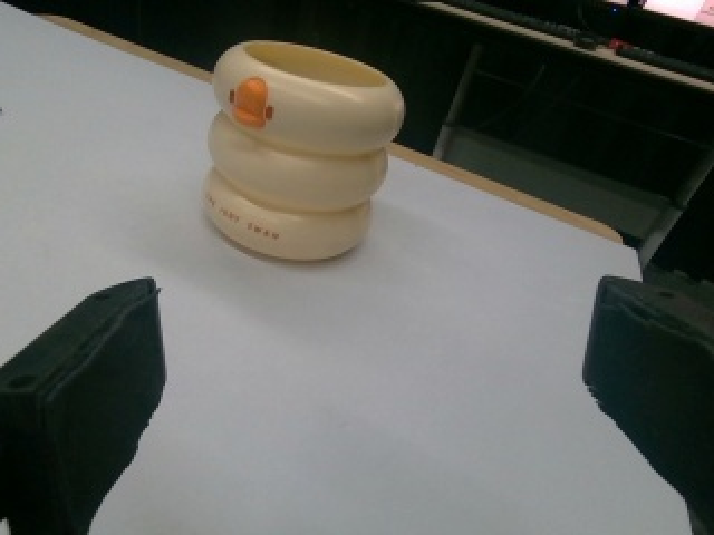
the holder at (302, 146) width, estimated - 9.9 centimetres
the holder at (302, 146) depth value - 23.3 centimetres
